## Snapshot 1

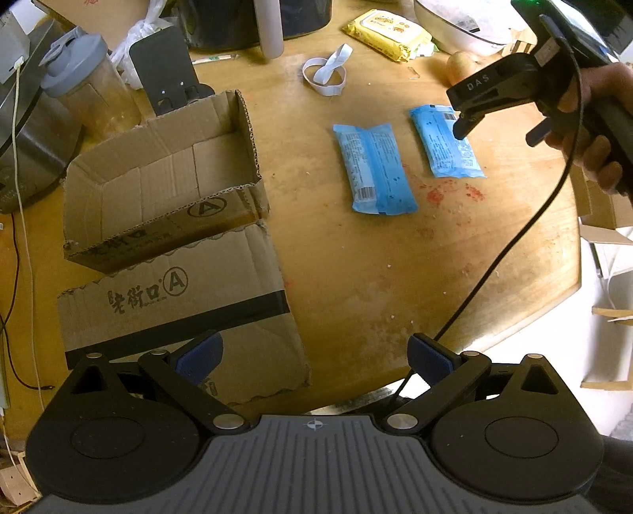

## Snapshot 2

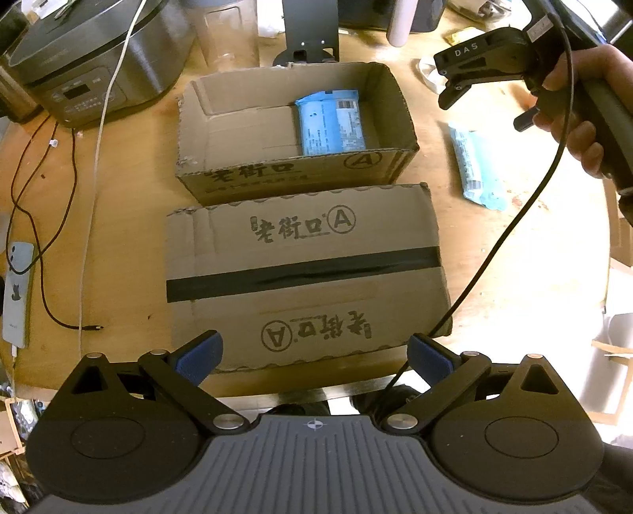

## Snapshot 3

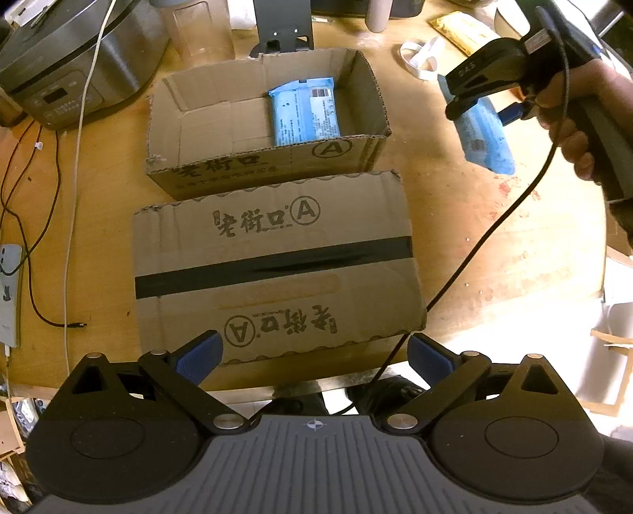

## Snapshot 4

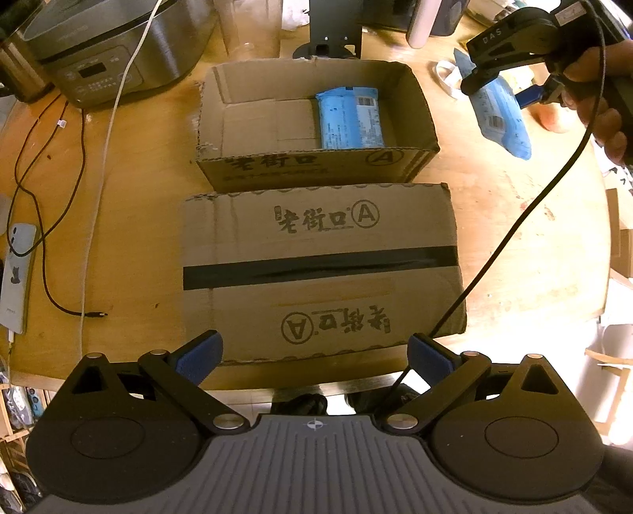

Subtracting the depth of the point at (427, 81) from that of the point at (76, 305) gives -10 centimeters.
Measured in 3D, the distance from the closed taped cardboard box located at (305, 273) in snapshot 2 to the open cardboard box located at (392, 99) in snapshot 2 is 23 centimeters.
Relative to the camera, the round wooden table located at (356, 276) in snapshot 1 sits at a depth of 31 centimeters.
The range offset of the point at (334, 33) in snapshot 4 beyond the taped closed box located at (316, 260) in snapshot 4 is 6 centimeters.
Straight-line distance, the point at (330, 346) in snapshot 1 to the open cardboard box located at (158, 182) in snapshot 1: 29 centimeters.
